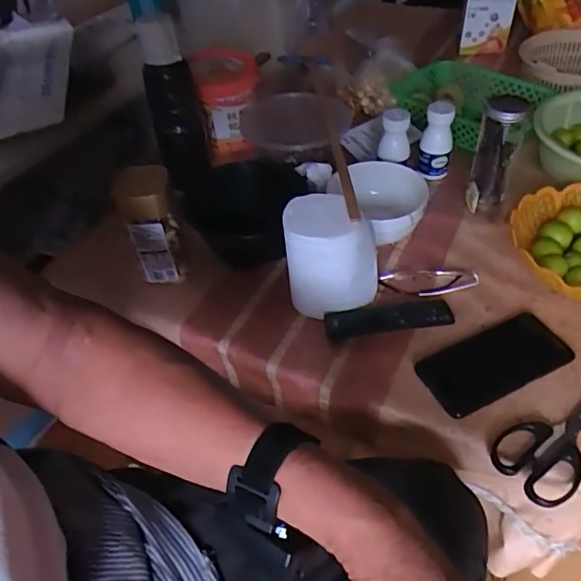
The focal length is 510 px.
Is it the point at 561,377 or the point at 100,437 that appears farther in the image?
the point at 561,377

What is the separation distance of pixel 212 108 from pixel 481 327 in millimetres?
541

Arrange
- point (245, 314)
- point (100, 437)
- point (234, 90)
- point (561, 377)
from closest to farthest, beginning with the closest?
point (100, 437) → point (561, 377) → point (245, 314) → point (234, 90)

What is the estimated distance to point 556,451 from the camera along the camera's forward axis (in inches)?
18.67

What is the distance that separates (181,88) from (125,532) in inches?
21.33

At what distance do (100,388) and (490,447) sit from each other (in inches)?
14.38

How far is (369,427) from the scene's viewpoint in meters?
0.556

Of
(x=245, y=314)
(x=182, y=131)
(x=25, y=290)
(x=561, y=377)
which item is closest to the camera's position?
(x=25, y=290)

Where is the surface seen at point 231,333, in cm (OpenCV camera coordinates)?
(-7.0, 5.2, 60.6)

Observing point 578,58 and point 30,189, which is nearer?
point 30,189

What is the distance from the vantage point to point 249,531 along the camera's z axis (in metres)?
0.334

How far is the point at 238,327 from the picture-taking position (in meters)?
0.614

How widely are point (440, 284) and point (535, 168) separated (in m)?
0.312

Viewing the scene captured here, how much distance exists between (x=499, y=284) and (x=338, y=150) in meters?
0.281

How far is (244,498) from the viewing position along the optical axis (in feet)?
1.014

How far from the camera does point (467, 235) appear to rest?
0.679 metres

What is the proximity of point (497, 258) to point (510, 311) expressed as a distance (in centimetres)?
8.9

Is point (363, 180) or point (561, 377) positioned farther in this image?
point (363, 180)

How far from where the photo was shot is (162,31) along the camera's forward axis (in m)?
0.622

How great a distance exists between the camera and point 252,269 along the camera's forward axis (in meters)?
0.665

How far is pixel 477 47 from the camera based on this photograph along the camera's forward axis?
110.8 centimetres

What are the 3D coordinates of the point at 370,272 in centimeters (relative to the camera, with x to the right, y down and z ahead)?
(9.3, -2.1, 58.5)

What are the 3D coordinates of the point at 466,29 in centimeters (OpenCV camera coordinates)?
(36.7, -54.5, 106.1)
